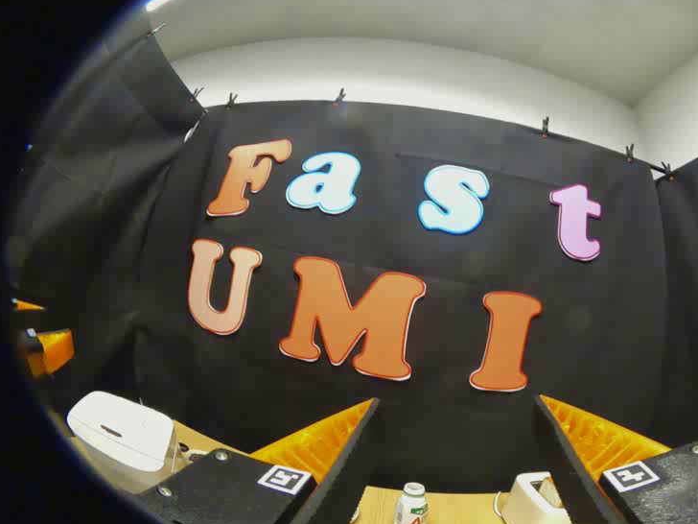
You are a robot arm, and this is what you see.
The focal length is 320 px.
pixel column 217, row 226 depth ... 39.4 inches
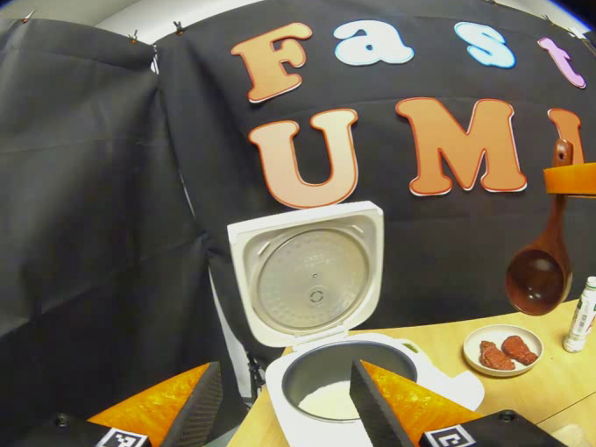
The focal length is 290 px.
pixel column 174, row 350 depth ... 27.5 inches
